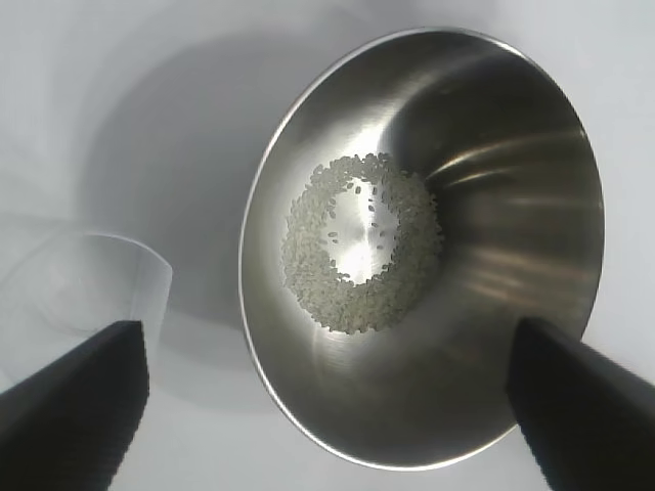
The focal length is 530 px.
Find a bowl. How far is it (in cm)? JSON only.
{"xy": [430, 408], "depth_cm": 30.7}
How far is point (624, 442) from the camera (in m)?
0.08
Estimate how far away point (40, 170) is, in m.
0.28
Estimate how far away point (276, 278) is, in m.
0.32
